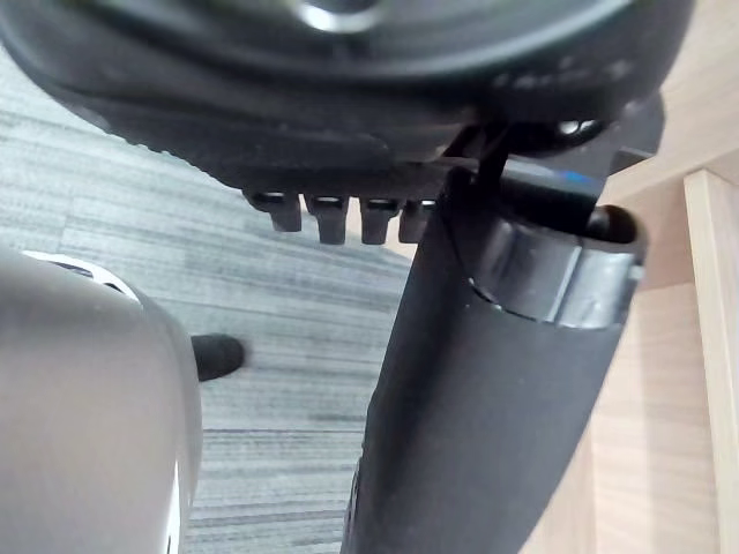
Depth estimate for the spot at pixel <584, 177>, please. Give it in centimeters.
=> roughly 5.0 centimeters
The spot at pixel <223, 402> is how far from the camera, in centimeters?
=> roughly 52.4 centimeters
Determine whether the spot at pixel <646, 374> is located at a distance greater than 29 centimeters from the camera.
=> yep
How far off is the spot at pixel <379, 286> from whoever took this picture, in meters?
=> roughly 0.659 meters
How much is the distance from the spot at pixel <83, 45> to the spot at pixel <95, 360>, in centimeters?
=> roughly 10.6 centimeters
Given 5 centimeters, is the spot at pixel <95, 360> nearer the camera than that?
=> nope
